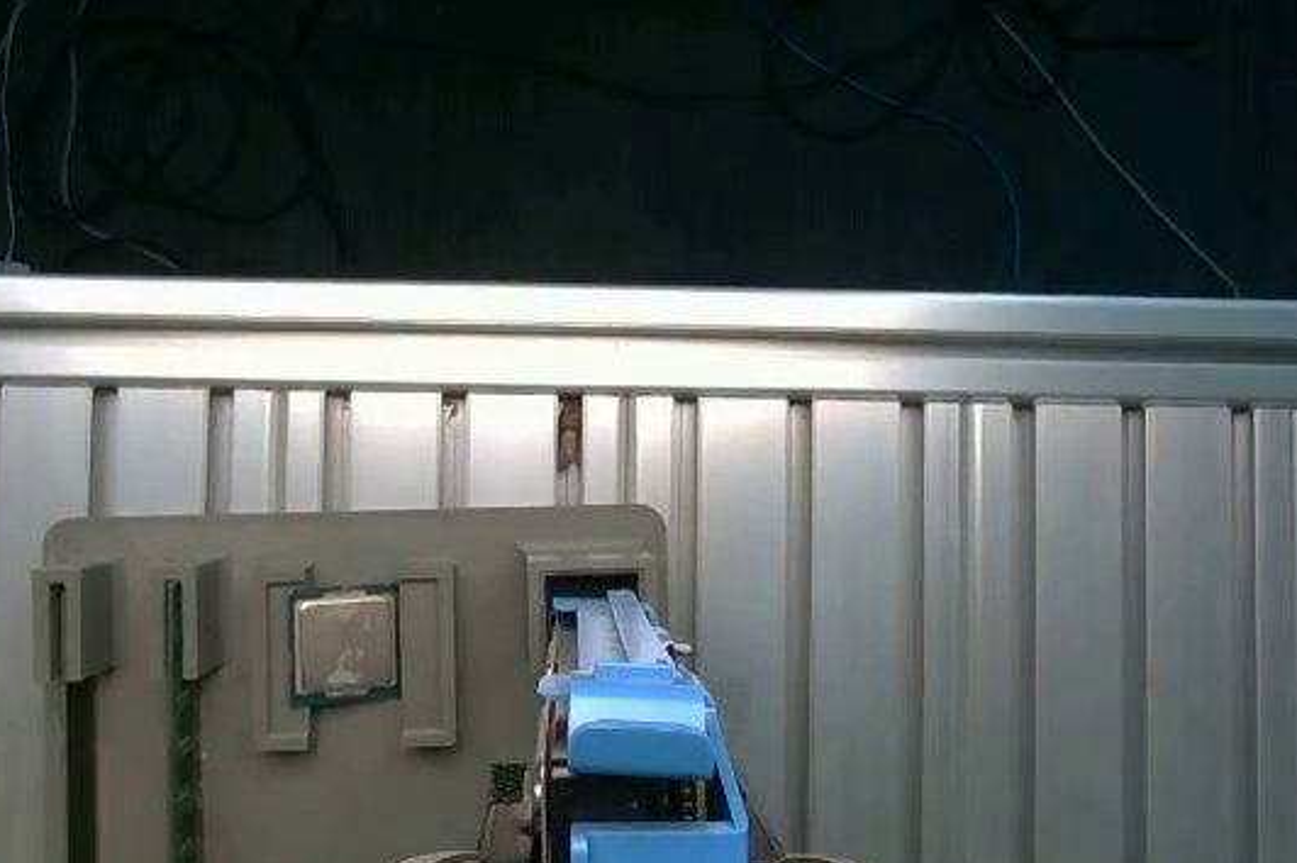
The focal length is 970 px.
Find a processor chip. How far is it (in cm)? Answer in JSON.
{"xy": [344, 630], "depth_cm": 31.1}
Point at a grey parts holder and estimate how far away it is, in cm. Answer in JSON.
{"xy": [242, 766], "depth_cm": 31.7}
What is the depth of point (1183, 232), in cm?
120.6
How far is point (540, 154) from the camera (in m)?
1.188
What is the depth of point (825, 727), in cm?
33.3
